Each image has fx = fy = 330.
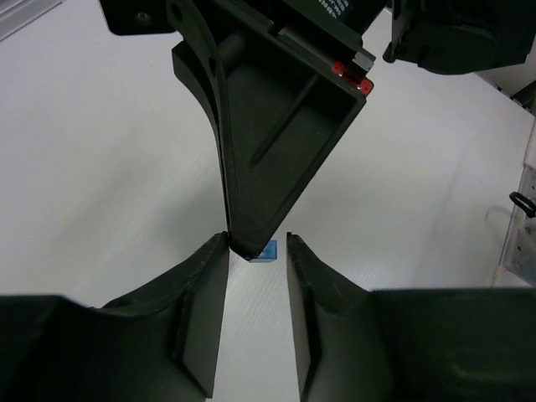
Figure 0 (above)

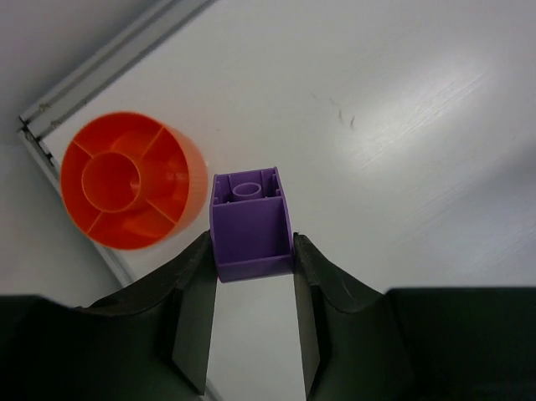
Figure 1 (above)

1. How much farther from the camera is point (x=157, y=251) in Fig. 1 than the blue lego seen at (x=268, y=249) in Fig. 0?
30.9 centimeters.
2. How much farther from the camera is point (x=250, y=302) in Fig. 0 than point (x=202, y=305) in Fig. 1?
25.3 centimeters.
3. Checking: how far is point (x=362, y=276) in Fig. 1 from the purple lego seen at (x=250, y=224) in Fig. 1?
32.8 centimeters.
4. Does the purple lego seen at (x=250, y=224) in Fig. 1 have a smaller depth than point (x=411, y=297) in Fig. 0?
No.
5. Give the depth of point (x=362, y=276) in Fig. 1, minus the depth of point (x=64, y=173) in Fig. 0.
6.8 centimeters.
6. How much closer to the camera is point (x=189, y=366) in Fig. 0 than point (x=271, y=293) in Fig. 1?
35.7 centimeters.
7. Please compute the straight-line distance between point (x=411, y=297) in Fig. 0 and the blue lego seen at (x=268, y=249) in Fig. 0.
10.6 centimeters.
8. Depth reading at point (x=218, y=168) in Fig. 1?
43.4 centimeters.
